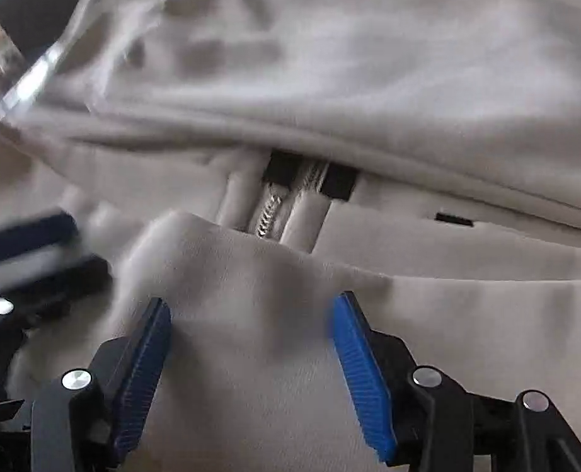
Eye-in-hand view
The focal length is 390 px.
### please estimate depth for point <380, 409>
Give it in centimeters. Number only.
7.6

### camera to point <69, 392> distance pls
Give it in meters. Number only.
0.066

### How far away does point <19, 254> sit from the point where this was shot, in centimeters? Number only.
15.0

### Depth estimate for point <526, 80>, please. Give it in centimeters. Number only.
15.6

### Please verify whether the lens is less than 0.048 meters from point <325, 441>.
No

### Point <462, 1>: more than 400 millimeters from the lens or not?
No

